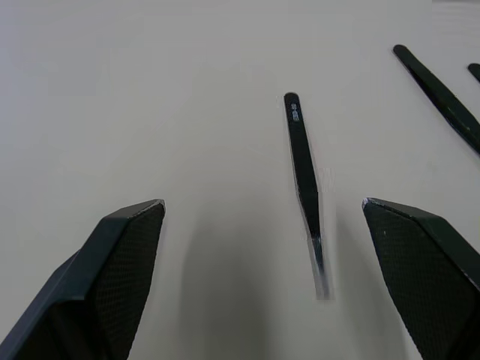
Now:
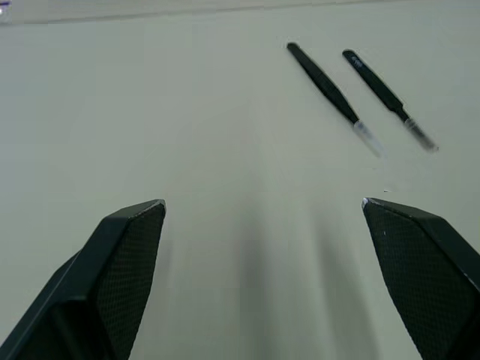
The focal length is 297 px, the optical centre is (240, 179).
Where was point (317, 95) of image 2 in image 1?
[437, 119]
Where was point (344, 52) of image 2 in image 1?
[470, 67]
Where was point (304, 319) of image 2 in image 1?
out of view
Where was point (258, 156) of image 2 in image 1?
hidden
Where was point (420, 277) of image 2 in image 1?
on the gripper
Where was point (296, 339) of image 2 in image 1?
out of view
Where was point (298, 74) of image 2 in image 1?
[408, 86]
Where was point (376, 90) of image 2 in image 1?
out of view
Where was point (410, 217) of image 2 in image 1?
on the gripper
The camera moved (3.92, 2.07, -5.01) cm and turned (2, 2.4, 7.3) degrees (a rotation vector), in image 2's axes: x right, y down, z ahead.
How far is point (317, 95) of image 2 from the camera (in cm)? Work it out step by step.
In image 1: (437, 119)
Lens distortion: small
Corrected for the turn = (437, 119) rotated by (-2, -2.4, -7.3) degrees = (410, 108)
Disparity in x = 410 - 317 = 93 px
Pixels from centre = 410 - 240 = 170 px
Depth = (focal length * move right - pixels from centre * move ahead) / disparity = (297 * 3.92 - 170 * (-5.01)) / 93 = (1164.24 - (-851.7)) / 93 = 2015.94 / 93 = 21.7 cm
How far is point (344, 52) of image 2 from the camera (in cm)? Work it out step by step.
In image 1: (470, 67)
Lens distortion: too large to triangulate
Depth ≈ 23.8 cm
